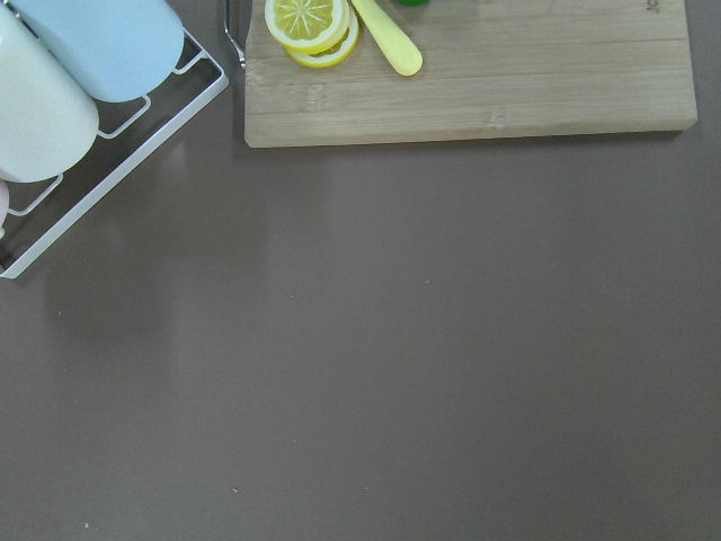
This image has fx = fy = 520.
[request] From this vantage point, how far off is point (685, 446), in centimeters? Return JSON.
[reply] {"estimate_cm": 36}
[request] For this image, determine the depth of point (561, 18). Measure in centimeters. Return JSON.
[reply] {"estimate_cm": 39}
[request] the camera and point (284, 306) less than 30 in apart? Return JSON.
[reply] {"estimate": true}
